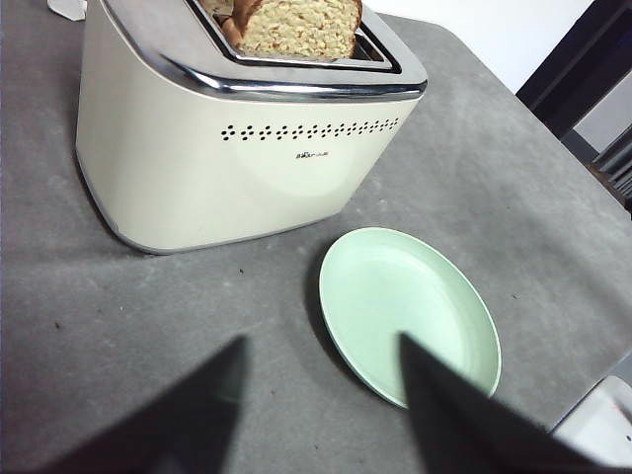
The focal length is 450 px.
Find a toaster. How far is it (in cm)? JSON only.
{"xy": [211, 145], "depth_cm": 28.1}
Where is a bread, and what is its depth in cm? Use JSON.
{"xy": [308, 29], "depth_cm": 31.5}
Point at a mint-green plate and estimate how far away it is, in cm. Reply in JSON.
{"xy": [389, 285], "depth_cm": 47.6}
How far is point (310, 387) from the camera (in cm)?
36.4
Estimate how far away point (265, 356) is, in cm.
36.3
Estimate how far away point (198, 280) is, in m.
0.38
